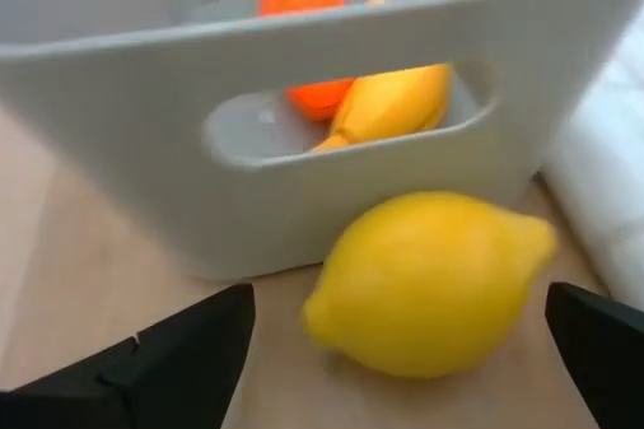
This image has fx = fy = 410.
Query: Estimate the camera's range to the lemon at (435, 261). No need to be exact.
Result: 8cm.
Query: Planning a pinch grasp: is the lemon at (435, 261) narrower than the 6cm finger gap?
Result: Yes.
